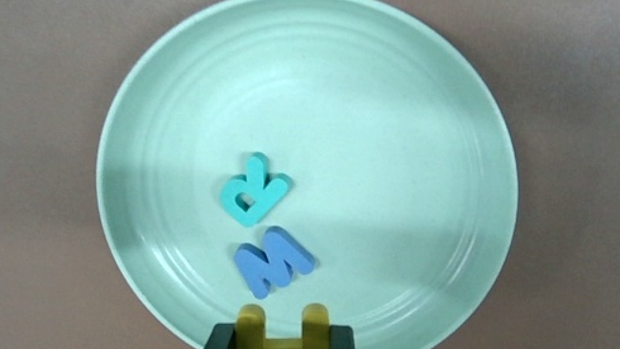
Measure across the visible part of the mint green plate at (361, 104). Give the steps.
Real size ≈ 19.5 cm
Edges: (100, 146), (515, 205)
Size in pixels = √((515 − 100)² + (205 − 146)²) = 419 px
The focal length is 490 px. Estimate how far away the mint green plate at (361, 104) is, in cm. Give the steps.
Depth = focal length × real size / size in pixels = 490 × 19.5 / 419 = 22.8 cm
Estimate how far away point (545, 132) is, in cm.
24.0
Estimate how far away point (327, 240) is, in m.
0.261
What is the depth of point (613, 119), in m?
0.235
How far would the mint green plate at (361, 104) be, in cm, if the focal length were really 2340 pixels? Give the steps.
Depth = focal length × real size / size in pixels = 2340 × 19.5 / 419 = 108.9 cm
